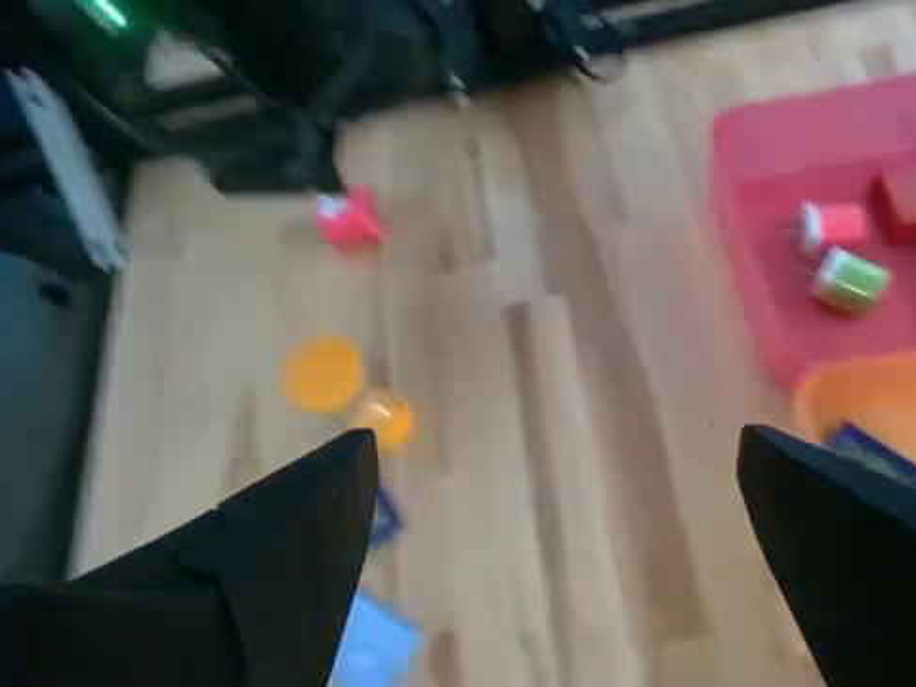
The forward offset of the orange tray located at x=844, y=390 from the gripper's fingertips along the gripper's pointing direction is 227 mm.
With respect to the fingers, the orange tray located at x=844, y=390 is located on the right.
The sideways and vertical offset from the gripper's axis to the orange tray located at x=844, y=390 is 181 mm to the right and 95 mm down.
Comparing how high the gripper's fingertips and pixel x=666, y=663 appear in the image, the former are higher.
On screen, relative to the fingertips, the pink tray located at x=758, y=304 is higher.
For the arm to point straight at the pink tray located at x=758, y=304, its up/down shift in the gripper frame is 55 mm down.
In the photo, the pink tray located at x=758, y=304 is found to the right of the gripper.
